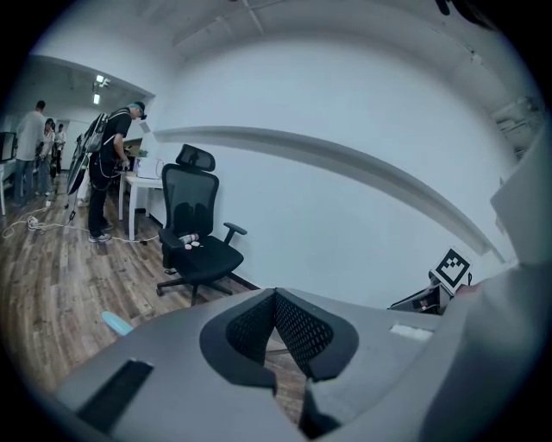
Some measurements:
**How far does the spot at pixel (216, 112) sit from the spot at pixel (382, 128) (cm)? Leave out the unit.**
147.1

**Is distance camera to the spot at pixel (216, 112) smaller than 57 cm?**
Nope.

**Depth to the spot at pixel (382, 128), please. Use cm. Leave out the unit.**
65.0

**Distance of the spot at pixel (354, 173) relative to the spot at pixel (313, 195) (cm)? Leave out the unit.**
37.5

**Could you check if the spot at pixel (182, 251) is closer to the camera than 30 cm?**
Nope.

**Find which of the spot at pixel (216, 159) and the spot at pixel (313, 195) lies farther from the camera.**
spot at pixel (216, 159)

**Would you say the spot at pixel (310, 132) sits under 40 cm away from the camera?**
Nope.

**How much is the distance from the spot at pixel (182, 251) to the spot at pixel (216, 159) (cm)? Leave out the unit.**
98.6

